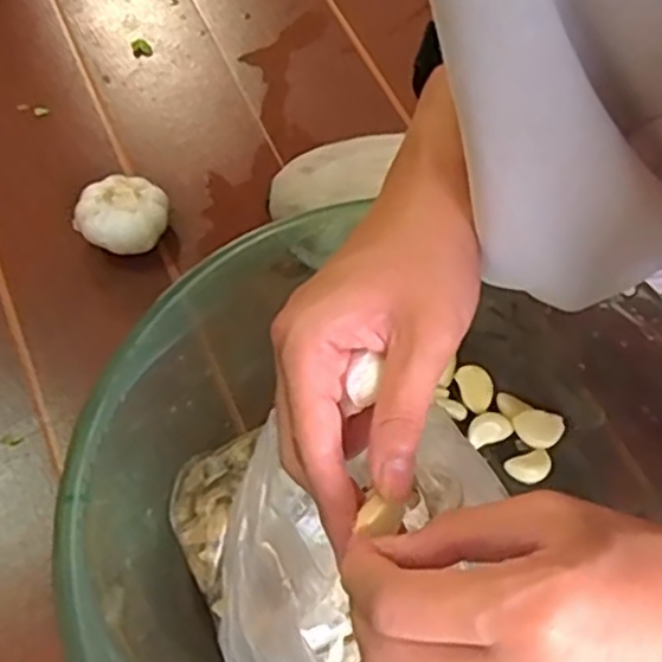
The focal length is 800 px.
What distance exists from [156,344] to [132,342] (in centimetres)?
1.1

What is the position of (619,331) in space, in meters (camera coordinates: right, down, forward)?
(0.146, 0.000, 0.400)

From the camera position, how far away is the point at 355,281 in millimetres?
303

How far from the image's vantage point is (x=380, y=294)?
0.302m

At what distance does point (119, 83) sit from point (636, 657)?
516 mm

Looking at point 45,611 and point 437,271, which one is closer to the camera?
point 437,271

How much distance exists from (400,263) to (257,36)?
0.385m

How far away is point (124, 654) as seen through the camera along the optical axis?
32.9 cm

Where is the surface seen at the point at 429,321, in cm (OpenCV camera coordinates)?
(3.7, -0.4, 30.1)

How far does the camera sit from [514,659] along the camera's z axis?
0.227 metres

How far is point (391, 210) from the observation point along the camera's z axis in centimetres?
32.1

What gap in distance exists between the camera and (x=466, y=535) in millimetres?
279

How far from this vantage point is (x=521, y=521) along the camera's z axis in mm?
276

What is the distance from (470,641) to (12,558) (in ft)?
1.001

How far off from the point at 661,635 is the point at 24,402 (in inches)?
14.90

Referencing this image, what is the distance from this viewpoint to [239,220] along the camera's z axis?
544mm

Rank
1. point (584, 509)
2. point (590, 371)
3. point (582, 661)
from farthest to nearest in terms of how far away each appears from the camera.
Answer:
point (590, 371) > point (584, 509) > point (582, 661)

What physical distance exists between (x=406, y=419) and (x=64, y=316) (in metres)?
0.294

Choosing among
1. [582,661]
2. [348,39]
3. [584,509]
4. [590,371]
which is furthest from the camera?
[348,39]

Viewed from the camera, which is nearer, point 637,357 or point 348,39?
point 637,357

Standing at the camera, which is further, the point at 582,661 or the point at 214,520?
the point at 214,520

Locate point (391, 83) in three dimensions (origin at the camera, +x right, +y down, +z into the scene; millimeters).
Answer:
(47, -194, 617)

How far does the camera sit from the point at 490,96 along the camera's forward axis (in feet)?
0.700
